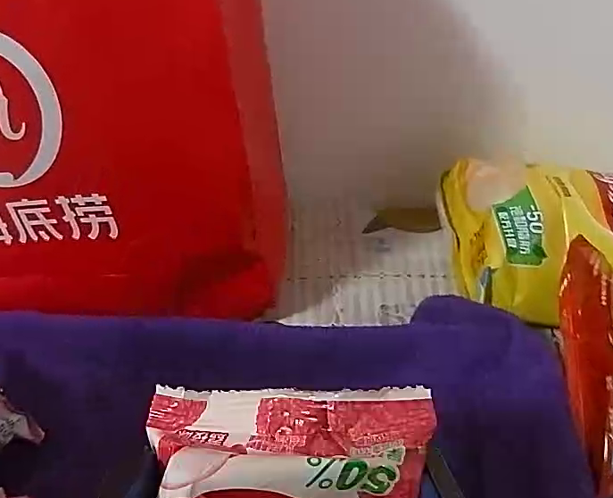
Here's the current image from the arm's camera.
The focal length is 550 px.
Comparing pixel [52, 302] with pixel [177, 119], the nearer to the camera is pixel [177, 119].
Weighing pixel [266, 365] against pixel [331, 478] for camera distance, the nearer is pixel [331, 478].
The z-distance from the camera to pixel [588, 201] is 0.279 m.
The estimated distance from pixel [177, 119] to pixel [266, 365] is 0.118 m.
